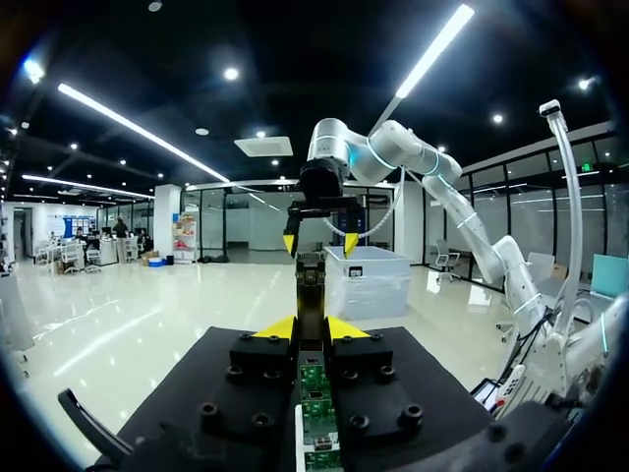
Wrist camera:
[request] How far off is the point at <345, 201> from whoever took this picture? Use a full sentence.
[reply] Seen from the camera, the point at <345, 201> lies at a depth of 0.37 m.
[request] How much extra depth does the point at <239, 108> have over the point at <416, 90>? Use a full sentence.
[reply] The depth of the point at <239, 108> minus the depth of the point at <416, 90> comes out to 0.56 m.
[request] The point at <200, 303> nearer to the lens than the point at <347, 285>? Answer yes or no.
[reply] No
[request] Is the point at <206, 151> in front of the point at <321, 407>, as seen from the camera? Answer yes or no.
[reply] No
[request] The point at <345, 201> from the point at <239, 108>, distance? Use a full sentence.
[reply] The distance of the point at <345, 201> from the point at <239, 108> is about 2.93 m.
